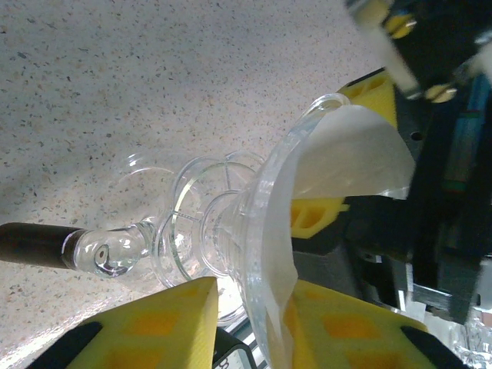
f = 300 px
What is the dripper at (265,200)'s position relative to the fingertips, in the tool frame? Tell me briefly.
=> Estimate: 0.2 inches right, 1.1 inches up and 0.4 inches forward.
Which direction and how far sideways to align the fingertips with the white coffee filter at (354,154)? Tell me briefly.
=> 1.8 inches right, roughly.
Where does the white coffee filter at (354,154) lie vertically with respect to the gripper's line of approach, according to the wrist camera? Answer in a sentence.
=> Moving 1.0 inches up aligns it.
How much reach is still needed along the approach axis to get level with the white coffee filter at (354,154)? Tell me briefly.
=> Close to 2.2 inches.
